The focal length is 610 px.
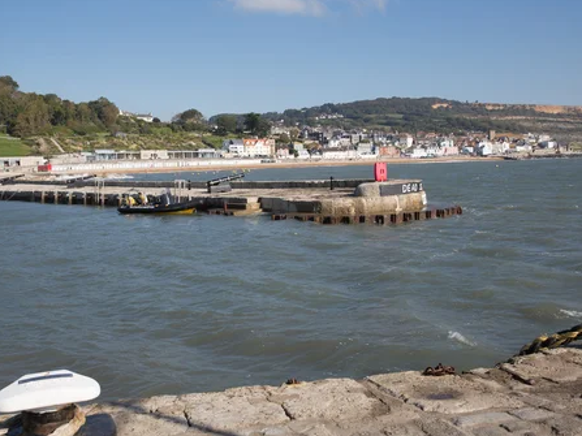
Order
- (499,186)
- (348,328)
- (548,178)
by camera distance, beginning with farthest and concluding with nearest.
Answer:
(548,178) → (499,186) → (348,328)

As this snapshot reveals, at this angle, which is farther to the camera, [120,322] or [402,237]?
[402,237]

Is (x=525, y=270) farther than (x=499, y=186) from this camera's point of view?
No

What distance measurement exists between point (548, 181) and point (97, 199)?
153 feet

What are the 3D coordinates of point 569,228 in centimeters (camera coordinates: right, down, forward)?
(1158, 43, 2588)

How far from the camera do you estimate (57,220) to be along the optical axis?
33103mm

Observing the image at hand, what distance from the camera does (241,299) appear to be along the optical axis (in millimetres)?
13339

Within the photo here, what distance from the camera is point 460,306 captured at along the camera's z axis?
42.1 feet

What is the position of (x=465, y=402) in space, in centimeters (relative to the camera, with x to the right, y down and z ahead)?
(149, 158, 528)

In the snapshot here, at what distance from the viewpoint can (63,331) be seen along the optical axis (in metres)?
11.2

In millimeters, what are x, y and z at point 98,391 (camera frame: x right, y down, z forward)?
(-1261, 1134, 3968)

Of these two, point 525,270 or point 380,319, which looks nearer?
point 380,319

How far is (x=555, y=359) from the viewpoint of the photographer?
6567 mm

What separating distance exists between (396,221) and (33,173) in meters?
62.5

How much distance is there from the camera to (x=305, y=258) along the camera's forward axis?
1882 centimetres

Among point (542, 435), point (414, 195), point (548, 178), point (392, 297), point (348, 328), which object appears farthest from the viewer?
point (548, 178)

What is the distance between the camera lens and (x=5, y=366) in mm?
9424

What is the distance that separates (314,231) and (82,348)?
1624cm

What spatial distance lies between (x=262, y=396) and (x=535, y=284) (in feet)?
36.6

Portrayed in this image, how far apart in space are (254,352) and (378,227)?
701 inches

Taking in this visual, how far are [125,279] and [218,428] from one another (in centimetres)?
1212

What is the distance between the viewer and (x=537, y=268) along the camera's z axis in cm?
1689

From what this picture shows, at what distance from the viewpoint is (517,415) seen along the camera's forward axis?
5.01 meters
